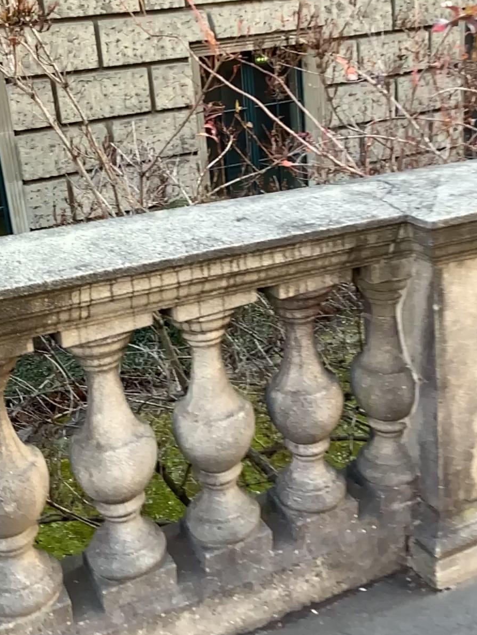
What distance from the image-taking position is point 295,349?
2.09 meters

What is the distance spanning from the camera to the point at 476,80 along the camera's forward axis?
7.94 ft

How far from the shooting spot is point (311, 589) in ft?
7.41

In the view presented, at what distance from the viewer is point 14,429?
190cm

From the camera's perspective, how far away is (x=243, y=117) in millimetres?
2724

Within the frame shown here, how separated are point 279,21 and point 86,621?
2142mm

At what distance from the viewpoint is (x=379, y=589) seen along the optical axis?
233 cm

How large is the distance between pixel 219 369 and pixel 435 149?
33.9 inches

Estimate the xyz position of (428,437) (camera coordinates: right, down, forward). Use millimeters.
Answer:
(491, 308, 2235)

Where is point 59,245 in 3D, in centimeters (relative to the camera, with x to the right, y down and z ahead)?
(-37, -15, 173)

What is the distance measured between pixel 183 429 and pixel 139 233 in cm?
50

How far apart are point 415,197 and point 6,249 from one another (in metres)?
0.94

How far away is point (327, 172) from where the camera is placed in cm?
241

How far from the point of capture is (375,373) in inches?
88.9

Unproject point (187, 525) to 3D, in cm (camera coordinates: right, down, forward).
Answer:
(-13, 52, 218)

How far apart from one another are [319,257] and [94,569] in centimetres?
88

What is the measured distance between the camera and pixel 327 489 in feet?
7.40
